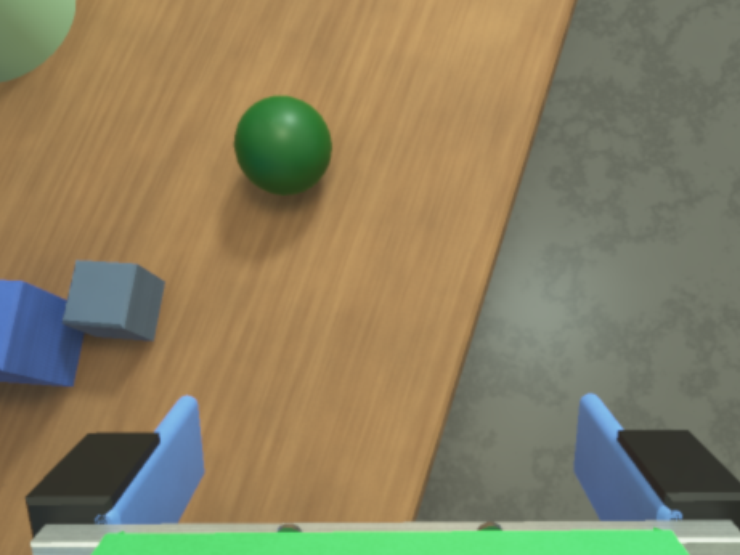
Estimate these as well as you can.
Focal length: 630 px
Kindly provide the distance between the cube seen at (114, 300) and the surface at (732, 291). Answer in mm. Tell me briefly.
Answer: About 1156 mm apart.
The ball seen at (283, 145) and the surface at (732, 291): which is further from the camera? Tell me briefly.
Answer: The surface at (732, 291).
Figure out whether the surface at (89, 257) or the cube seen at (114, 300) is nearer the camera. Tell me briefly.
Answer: Should be the cube seen at (114, 300).
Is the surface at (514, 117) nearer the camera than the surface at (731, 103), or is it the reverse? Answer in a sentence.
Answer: The surface at (514, 117) is in front.
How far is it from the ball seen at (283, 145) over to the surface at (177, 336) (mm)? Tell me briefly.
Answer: Best guess: 99 mm.
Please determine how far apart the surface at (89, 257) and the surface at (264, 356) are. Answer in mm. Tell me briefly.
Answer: About 102 mm, straight-line.
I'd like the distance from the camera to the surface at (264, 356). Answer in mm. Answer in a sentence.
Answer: The depth is 281 mm.
